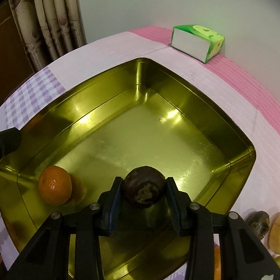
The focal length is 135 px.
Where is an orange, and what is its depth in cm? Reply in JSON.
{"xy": [54, 188], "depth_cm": 9.5}
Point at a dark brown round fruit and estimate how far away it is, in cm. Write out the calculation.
Pixel: (144, 189)
Endpoints: (126, 201), (161, 173)
Span in pixels = sqrt((161 - 126)^2 + (201 - 173)^2) = 45 px
True span: about 3.7 cm
Depth = focal length * true span / span in pixels = 135 * 3.7 / 45 = 11.1 cm
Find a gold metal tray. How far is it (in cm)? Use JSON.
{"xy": [188, 90], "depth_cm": 13.2}
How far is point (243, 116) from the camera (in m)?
0.179
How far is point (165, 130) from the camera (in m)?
0.157
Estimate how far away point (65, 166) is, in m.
0.133
